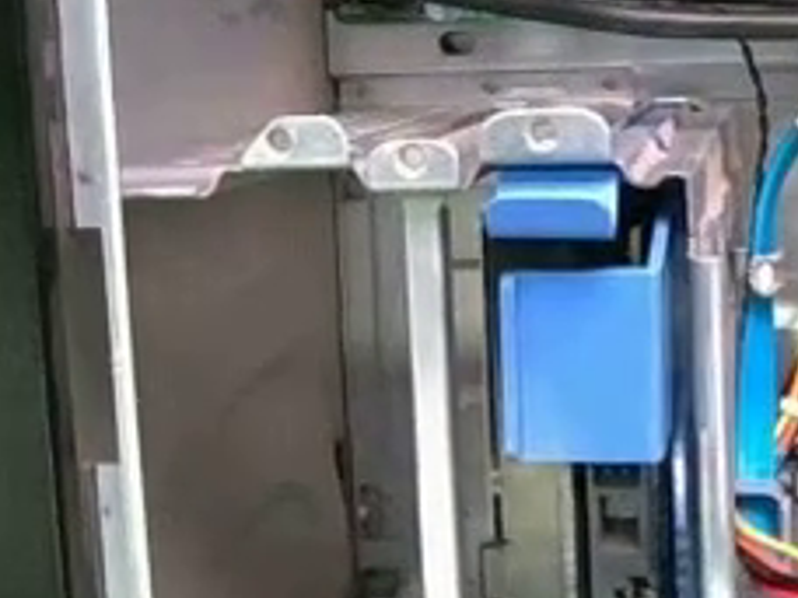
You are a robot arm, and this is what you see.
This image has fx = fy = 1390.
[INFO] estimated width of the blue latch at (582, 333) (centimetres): 2.3
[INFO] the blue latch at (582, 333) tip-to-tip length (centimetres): 3.9
